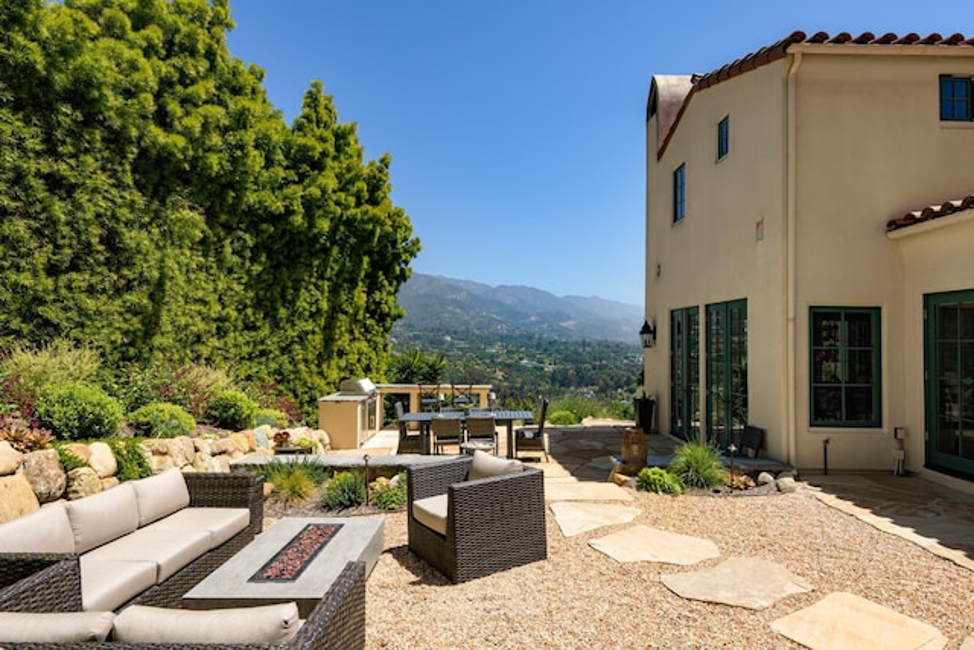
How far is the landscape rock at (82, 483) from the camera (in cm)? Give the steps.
Opposite edges: (66, 483), (103, 483)
Physical size ≈ 31.7 cm
Apparent size = 103 - 66 = 37 px
Focal length ≈ 580 px
Depth = focal length · physical size / apparent size = 580 · 31.7 / 37 = 496.9 cm
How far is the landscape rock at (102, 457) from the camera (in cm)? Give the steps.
Opposite edges: (102, 441), (102, 477)
Physical size ≈ 33.6 cm
Apparent size = 477 - 441 = 36 px
Depth = focal length · physical size / apparent size = 580 · 33.6 / 36 = 541.3 cm
